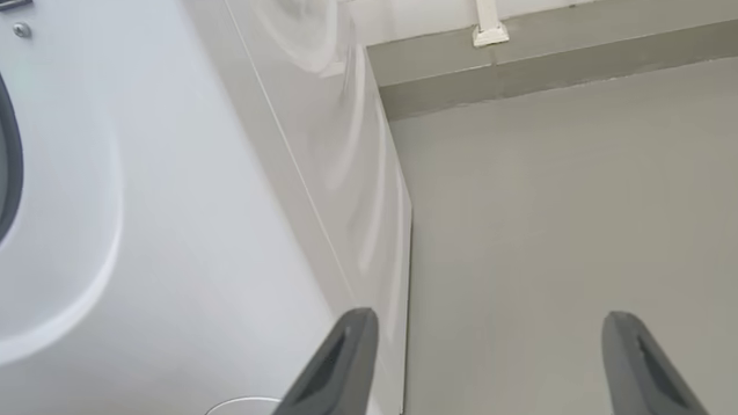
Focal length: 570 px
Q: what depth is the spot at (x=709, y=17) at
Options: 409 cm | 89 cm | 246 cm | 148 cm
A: 89 cm
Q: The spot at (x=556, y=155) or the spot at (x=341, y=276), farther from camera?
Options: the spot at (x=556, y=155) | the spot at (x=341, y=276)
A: the spot at (x=556, y=155)
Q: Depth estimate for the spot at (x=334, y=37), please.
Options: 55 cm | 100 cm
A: 55 cm
